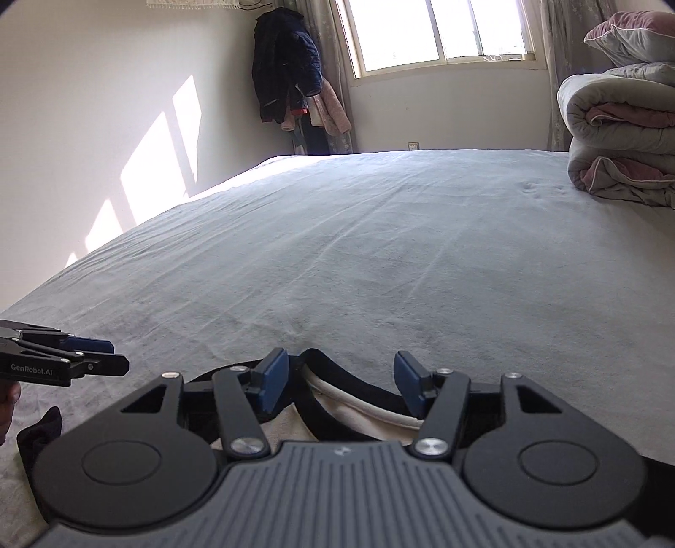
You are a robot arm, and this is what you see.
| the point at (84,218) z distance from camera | 1.26 m |
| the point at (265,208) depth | 0.80 m |
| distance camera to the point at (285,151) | 2.44 m |
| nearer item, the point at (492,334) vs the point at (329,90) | the point at (492,334) |
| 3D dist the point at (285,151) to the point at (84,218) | 1.67 m |
